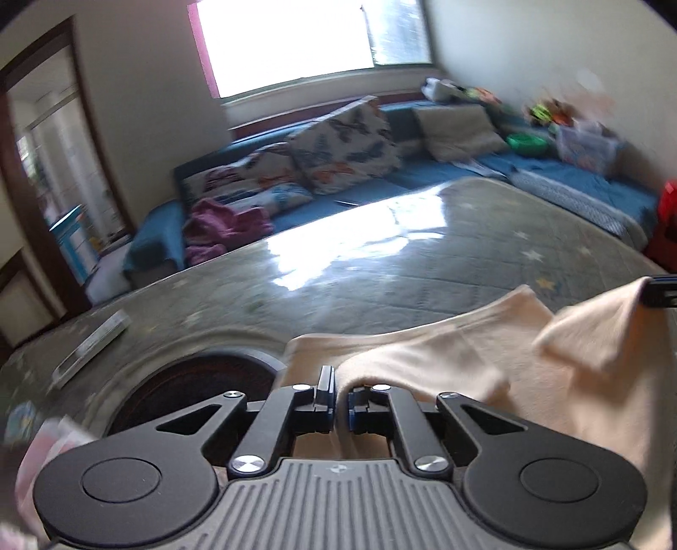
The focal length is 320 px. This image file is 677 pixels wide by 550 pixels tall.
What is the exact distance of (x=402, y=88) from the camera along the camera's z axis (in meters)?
2.334

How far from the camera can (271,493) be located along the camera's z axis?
0.054m

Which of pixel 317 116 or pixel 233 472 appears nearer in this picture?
pixel 233 472

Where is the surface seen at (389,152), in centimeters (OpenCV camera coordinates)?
(29.8, -86.6, 172.4)

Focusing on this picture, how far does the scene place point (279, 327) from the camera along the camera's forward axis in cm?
32.8

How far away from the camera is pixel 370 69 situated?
224.7cm

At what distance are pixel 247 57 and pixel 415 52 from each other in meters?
1.582

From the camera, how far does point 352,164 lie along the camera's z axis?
167.6cm

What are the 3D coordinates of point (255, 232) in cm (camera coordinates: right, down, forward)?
(-35.7, -28.0, 128.4)

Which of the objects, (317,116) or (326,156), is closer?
(326,156)

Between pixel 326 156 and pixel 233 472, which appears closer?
pixel 233 472

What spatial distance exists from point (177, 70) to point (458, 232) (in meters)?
1.847

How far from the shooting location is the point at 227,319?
0.358 meters

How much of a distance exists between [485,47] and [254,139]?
2.038 m

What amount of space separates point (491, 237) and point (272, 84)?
250.4 cm

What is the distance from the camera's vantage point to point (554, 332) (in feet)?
0.681

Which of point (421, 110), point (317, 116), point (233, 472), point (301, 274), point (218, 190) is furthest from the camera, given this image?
point (317, 116)

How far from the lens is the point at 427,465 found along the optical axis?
6.1 cm

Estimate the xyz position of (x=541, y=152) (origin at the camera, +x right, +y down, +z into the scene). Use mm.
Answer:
(1293, -930, 1546)

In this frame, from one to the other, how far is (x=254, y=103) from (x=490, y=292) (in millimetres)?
2439

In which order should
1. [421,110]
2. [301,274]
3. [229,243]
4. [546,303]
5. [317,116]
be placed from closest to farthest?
1. [546,303]
2. [301,274]
3. [229,243]
4. [421,110]
5. [317,116]

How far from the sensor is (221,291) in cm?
40.7

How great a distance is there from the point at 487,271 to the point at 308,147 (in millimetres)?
1548
